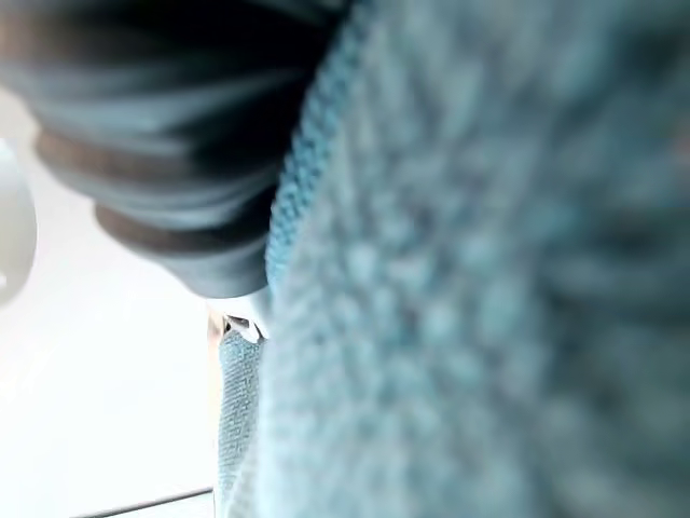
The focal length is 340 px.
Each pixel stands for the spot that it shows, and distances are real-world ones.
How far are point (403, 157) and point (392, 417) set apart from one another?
35mm

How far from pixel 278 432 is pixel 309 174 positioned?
54 mm

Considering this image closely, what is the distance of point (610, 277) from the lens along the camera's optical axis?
31 mm

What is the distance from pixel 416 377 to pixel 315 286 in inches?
1.00

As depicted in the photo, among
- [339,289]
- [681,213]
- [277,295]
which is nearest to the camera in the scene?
[681,213]

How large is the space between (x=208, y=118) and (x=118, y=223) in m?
0.053

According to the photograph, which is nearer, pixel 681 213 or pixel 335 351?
pixel 681 213

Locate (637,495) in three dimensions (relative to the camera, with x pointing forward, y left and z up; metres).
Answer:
(0.030, -0.027, -0.019)

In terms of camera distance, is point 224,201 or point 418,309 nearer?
point 418,309

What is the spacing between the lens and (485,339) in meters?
0.038

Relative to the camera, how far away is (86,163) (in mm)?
74

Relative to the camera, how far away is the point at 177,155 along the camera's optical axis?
0.064m

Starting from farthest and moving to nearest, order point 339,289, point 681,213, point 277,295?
1. point 277,295
2. point 339,289
3. point 681,213

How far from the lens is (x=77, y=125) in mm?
62

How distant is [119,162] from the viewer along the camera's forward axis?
0.227ft

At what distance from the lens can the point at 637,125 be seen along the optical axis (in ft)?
0.095

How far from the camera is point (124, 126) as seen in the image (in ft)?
0.197

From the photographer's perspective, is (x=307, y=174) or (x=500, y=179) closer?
(x=500, y=179)

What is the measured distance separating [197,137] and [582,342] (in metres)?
0.064

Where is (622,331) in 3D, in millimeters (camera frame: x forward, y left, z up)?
(29, -25, -5)

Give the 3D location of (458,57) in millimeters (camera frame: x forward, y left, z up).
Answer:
(38, -15, 24)

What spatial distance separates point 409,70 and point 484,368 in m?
0.036

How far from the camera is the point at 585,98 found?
0.032m
